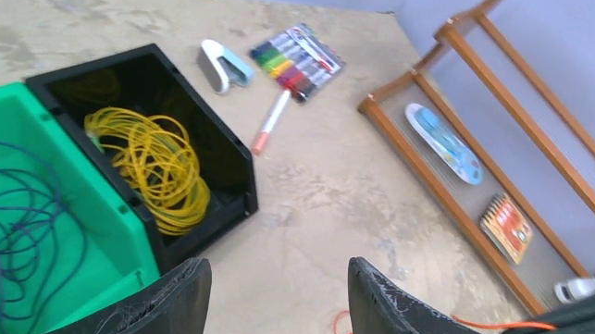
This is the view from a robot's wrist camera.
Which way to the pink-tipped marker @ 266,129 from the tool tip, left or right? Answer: Left
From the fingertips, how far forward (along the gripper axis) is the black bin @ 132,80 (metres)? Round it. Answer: 0.26 m
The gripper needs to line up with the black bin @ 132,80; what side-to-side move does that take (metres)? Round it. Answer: 0.15 m to the left
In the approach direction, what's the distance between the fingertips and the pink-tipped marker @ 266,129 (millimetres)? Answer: 309 mm
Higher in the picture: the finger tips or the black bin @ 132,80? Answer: The black bin @ 132,80
